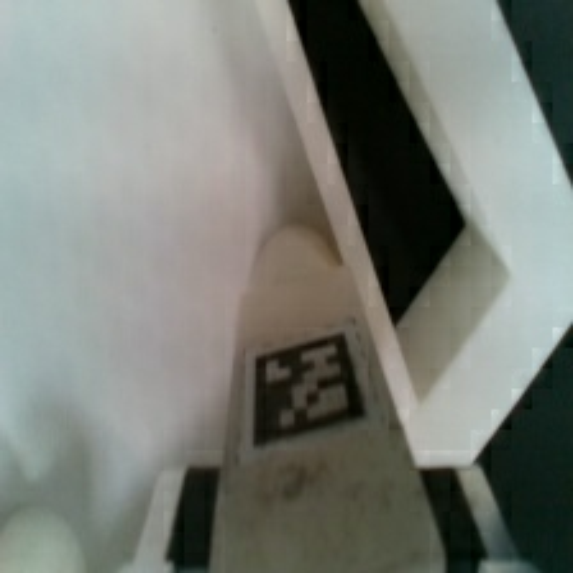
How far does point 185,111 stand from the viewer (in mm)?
116

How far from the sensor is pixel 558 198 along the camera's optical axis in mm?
107

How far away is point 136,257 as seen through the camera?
123 mm

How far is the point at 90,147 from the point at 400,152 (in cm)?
9.3

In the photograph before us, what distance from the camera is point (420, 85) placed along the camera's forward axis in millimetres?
102

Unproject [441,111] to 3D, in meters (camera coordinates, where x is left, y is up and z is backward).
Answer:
(-0.038, 0.024, -0.102)

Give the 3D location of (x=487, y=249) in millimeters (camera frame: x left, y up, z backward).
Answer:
(-58, 5, -119)

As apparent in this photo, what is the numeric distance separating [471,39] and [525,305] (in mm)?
45

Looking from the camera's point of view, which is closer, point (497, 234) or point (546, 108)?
point (497, 234)

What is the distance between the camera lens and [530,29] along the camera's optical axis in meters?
0.127

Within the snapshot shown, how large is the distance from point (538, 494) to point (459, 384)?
7.1 cm

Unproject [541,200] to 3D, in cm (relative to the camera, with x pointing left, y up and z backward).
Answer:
(-6.6, 1.2, -10.7)

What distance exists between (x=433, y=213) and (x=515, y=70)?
3.8 centimetres

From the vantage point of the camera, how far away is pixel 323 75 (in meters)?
0.124

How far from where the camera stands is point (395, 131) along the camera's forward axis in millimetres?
128

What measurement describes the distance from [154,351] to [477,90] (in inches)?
4.02

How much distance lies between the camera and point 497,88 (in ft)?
0.331

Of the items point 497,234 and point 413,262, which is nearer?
point 497,234

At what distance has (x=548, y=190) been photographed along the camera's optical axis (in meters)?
0.107

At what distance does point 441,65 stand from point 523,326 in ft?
0.159

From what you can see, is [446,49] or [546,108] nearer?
[446,49]
